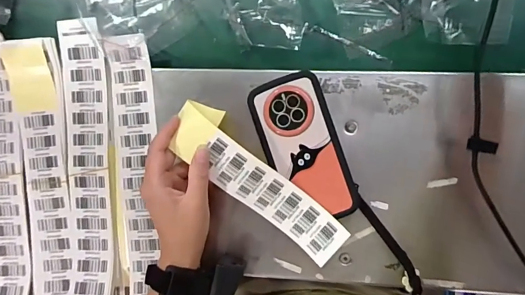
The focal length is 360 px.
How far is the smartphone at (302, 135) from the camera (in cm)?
40.2
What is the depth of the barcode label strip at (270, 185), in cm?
39.8
